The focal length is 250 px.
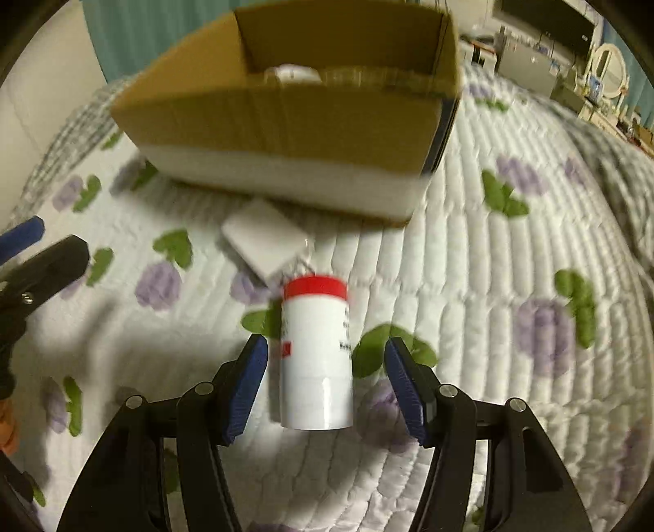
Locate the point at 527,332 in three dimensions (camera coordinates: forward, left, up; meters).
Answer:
(0.108, -0.115, -0.033)

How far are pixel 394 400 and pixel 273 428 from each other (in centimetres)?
6.5

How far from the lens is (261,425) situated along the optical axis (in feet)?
0.371

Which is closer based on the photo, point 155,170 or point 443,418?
point 443,418

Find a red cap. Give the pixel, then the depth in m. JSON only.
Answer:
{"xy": [315, 286], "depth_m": 0.126}

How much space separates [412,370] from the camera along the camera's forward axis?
8.6 cm

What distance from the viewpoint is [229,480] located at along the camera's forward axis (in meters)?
0.097

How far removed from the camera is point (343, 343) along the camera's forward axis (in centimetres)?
11.6

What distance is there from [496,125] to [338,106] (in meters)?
0.207

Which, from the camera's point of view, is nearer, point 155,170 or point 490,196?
point 490,196

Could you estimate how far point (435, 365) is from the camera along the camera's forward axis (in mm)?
121

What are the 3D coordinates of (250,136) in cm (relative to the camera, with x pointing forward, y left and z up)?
(10.6, 3.7, 6.7)

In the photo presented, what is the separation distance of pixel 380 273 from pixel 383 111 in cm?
9.7

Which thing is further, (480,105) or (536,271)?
(480,105)

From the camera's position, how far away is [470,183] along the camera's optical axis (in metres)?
0.158

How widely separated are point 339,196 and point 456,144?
5.19 inches

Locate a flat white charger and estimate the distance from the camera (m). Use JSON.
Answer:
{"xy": [266, 237], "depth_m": 0.154}

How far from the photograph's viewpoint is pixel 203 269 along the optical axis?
0.542ft

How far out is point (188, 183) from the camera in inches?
7.28
